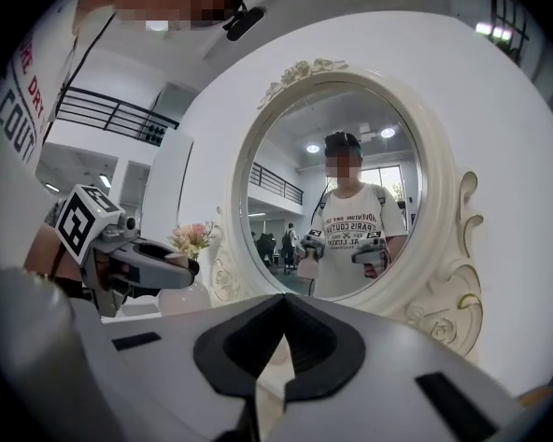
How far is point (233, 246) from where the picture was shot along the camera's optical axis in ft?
1.287

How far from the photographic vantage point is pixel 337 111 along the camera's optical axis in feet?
0.949

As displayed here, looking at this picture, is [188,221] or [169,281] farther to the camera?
[188,221]

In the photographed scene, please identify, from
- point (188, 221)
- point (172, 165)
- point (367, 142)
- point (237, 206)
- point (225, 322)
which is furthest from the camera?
point (172, 165)

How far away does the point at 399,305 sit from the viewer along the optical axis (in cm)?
14.3

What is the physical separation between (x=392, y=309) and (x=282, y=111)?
22.46 inches

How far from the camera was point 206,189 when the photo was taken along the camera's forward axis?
24.65 inches

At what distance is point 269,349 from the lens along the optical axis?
0.241 feet

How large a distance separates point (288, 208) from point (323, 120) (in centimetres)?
25.6

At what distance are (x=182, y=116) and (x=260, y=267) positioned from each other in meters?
4.544

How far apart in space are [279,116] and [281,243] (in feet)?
1.328

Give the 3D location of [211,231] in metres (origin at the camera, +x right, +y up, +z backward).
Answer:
(-0.237, -0.037, -0.492)

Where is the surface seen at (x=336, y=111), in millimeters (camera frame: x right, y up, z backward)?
(150, 282, -291)

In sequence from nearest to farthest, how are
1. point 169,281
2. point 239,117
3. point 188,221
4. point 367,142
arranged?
point 169,281, point 367,142, point 239,117, point 188,221

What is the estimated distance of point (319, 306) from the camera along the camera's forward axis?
7.5 cm

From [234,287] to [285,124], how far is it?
51.4cm

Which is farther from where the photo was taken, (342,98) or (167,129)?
(167,129)

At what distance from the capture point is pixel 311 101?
337 mm

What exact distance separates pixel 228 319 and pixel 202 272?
0.541 meters

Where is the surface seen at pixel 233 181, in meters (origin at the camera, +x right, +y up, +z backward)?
(-0.140, 0.129, -0.447)

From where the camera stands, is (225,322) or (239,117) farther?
(239,117)

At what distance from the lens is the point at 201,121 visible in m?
1.089

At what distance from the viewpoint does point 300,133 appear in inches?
14.08
